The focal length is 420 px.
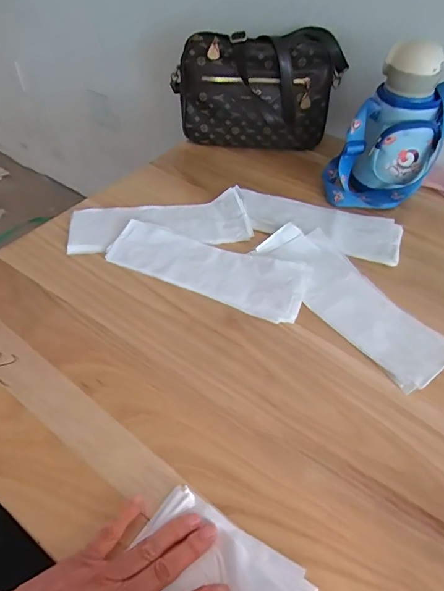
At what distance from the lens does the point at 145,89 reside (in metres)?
1.34

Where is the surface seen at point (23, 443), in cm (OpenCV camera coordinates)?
(-18.5, 13.8, 39.6)

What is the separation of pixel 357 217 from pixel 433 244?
0.368 feet

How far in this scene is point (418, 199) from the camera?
2.209ft

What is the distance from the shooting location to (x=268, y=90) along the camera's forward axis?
2.242 ft

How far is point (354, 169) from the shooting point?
0.65 meters

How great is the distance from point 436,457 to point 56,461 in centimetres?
35.7

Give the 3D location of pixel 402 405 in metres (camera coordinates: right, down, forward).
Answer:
(0.186, 0.113, 0.436)

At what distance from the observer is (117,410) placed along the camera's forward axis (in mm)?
425

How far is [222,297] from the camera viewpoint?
0.52 m

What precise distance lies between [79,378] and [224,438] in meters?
0.16

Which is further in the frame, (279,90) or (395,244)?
(279,90)

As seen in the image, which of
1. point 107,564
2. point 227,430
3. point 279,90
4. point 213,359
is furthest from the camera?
point 279,90

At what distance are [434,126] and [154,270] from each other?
1.401 ft

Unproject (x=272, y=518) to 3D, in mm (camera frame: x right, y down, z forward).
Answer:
(43, 192, 366)

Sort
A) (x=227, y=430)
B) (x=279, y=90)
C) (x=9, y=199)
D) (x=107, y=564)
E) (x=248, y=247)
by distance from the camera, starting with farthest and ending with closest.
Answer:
(x=9, y=199), (x=279, y=90), (x=248, y=247), (x=227, y=430), (x=107, y=564)

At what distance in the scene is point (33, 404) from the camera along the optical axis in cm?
42.2

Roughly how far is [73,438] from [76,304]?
0.548 feet

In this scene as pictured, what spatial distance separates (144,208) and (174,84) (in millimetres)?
273

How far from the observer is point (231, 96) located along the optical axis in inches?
27.17

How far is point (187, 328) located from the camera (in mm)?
484

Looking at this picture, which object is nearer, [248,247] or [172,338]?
[172,338]

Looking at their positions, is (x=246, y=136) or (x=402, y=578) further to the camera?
(x=246, y=136)
